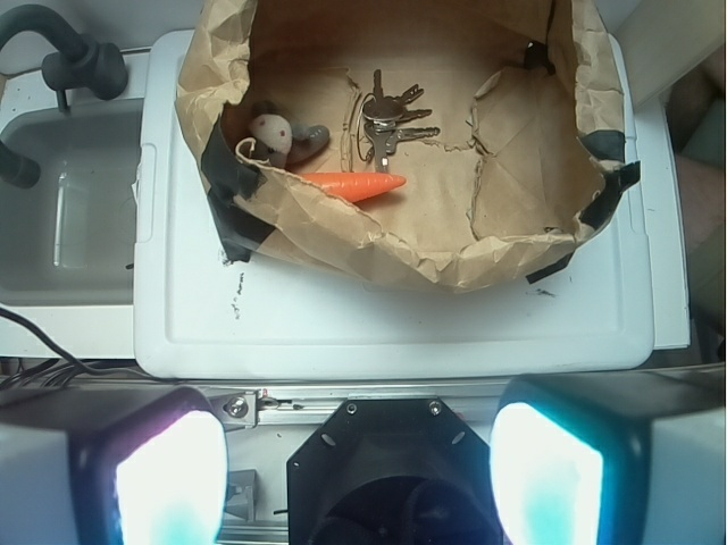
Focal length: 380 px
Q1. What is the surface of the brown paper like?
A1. Creased and crinkled

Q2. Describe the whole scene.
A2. An open brown paper container patched with black tape sits on a white surface, holding a bunch of keys, an orange carrot-shaped item and a small grey and white toy. A grey basin with a dark tap is on the left. Two gripper fingers with brightly glowing faces show at the bottom of the view.

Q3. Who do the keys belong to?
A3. The photo doesn't show who owns the keys, so I can't tell.

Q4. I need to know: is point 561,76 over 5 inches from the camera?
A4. Yes

